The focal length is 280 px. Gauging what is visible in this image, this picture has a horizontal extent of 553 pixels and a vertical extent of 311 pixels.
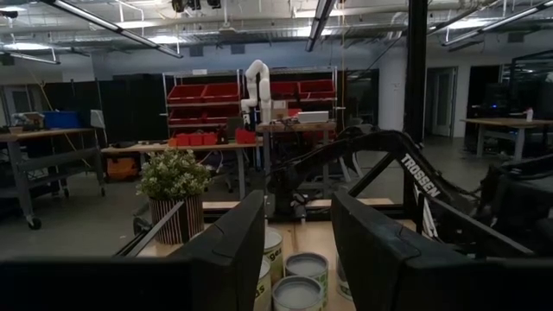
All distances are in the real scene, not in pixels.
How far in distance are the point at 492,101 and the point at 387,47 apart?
6.771 ft

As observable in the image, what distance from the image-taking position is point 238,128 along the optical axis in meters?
3.001

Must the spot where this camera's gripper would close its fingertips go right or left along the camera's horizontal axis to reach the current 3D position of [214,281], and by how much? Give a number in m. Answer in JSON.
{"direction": "left", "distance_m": 0.021}

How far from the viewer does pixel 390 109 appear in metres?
5.044

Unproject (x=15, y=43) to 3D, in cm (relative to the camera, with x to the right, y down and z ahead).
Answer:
(-432.6, -189.3, 457.3)

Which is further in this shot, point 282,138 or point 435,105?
point 435,105

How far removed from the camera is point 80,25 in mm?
4267

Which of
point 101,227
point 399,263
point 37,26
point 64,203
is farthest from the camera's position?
point 37,26

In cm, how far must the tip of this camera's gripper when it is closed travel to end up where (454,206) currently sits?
48.4

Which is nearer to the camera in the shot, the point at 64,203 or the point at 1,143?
the point at 1,143

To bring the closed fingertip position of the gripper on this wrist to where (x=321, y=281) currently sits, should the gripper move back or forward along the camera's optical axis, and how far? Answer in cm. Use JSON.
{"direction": "forward", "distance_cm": 29.1}

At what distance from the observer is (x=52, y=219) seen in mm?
3001

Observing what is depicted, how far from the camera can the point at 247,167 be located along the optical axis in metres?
3.583

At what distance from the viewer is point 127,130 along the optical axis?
4235mm

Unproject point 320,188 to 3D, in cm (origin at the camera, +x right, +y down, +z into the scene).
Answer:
(43.4, 31.0, 287.0)

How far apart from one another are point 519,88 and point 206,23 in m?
5.361

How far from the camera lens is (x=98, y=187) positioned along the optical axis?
13.548 ft

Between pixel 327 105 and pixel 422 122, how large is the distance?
2959 mm

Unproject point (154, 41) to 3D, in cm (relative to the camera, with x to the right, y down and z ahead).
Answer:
(-213.2, -199.8, 476.2)

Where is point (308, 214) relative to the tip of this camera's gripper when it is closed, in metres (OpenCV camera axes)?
(0.078, 0.145, 0.710)

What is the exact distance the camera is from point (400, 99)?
502.1cm

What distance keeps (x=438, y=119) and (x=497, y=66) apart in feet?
4.325

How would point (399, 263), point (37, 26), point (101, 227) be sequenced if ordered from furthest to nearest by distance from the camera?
point (37, 26), point (101, 227), point (399, 263)

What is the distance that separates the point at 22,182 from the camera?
2.941 m

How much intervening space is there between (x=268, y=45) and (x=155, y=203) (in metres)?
4.984

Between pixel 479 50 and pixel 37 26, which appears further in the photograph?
pixel 479 50

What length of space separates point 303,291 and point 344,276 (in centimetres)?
8.9
